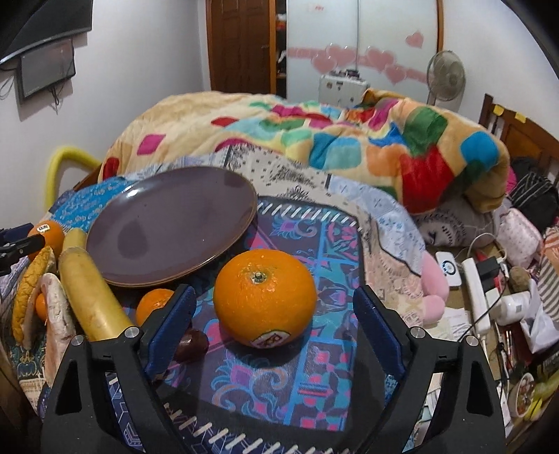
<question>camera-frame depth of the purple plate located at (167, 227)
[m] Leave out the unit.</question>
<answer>0.207</answer>
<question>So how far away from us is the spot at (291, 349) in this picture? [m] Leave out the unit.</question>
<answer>0.123</answer>
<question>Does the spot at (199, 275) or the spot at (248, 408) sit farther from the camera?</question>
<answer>spot at (199, 275)</answer>
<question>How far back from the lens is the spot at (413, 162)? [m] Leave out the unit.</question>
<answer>0.412</answer>
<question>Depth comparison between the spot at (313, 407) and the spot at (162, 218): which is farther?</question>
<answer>spot at (162, 218)</answer>
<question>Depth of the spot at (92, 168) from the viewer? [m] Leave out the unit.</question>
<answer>1.006</answer>
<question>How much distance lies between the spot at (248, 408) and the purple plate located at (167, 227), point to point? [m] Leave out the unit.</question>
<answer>0.183</answer>
